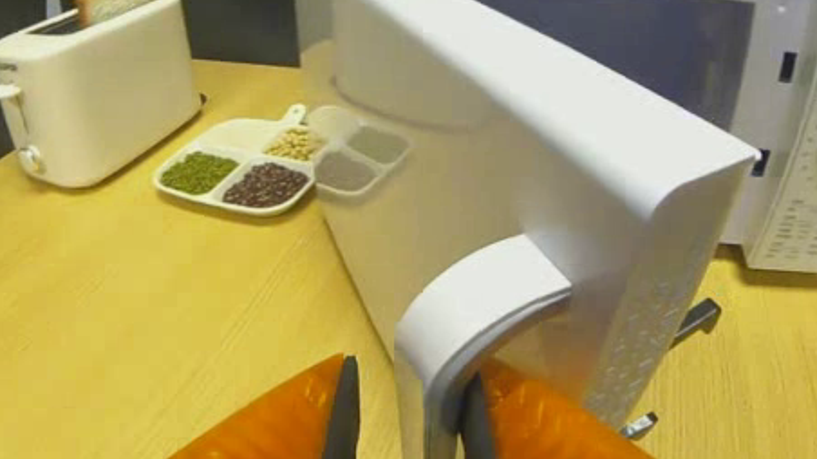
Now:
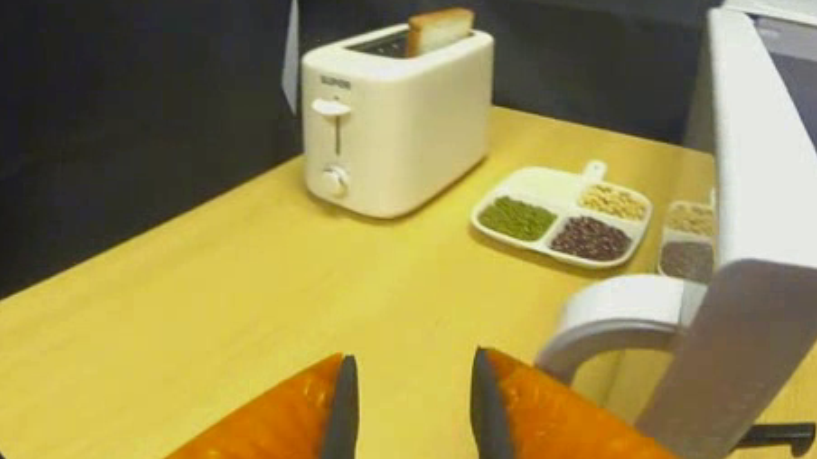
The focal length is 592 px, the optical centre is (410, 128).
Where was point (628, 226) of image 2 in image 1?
[308, 168]
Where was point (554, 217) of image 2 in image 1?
[235, 167]
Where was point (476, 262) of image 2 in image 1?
[155, 221]
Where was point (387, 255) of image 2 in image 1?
[78, 223]
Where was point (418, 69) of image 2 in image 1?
[76, 42]
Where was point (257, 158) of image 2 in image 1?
hidden
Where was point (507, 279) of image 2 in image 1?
[173, 233]
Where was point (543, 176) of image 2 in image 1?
[241, 127]
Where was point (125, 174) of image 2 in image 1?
out of view
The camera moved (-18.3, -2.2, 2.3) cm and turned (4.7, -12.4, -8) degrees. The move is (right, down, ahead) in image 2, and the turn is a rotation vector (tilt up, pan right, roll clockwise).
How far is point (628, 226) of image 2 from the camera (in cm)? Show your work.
Match in image 1: (308, 168)
Lens distortion: too large to triangulate
Depth ~ 51.5 cm
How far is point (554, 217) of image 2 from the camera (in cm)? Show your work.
Match in image 1: (235, 167)
Lens distortion: too large to triangulate
Depth ~ 53.3 cm
